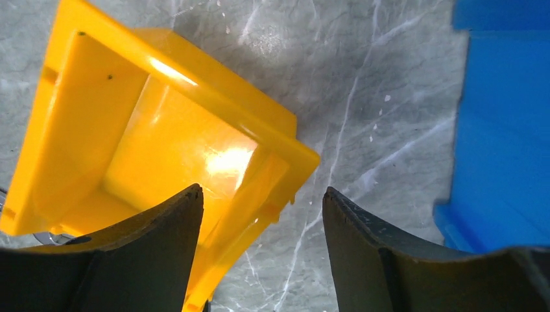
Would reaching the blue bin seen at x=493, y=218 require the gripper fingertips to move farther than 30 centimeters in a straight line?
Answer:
no
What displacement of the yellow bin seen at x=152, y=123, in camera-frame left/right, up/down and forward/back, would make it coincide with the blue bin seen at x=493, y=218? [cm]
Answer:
right: 20.9, down: 5.8, back: 5.3
